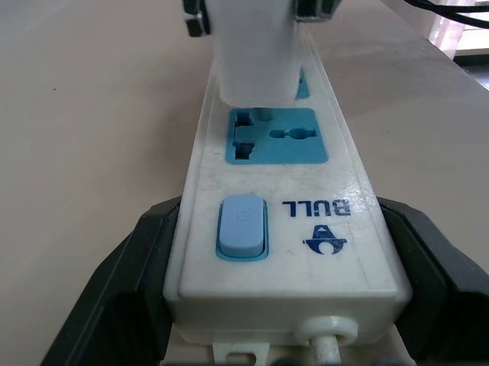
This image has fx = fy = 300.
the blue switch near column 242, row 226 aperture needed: 1cm.
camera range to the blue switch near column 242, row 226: 8cm.
